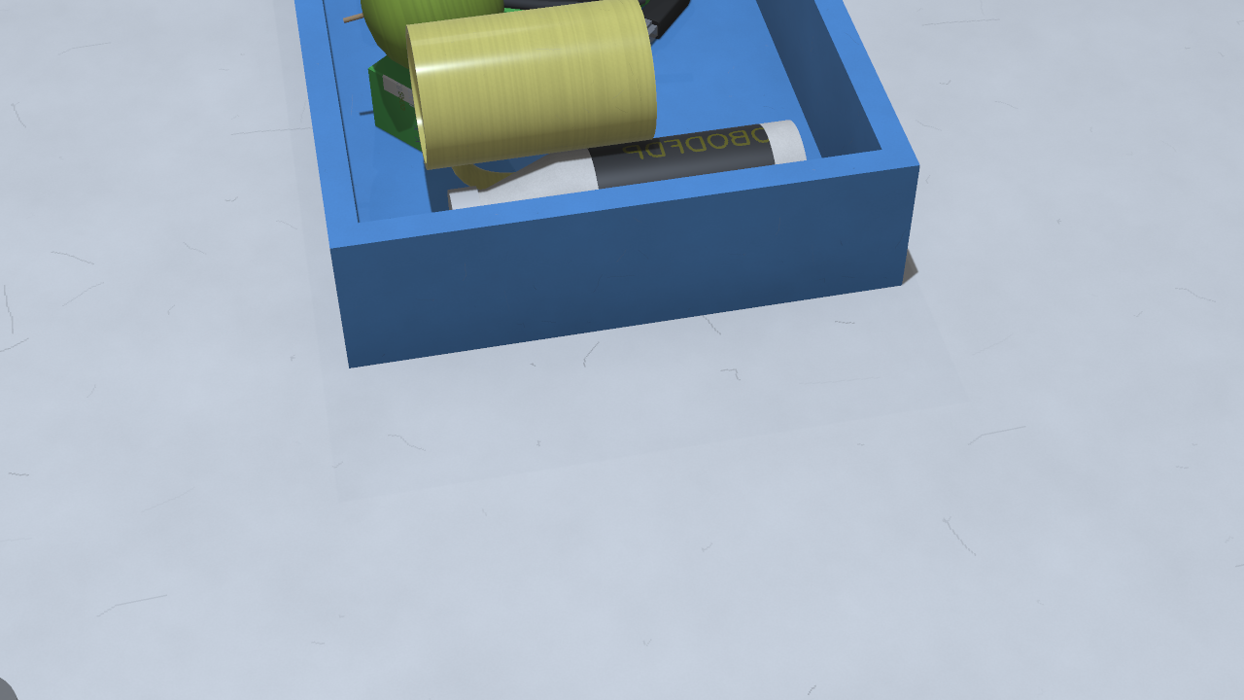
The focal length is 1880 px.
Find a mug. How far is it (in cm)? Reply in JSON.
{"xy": [531, 85], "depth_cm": 83.2}
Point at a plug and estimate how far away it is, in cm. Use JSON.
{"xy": [662, 16], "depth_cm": 100.1}
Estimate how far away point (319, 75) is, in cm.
87.3
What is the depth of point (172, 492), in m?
0.801
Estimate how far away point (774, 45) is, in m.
1.003
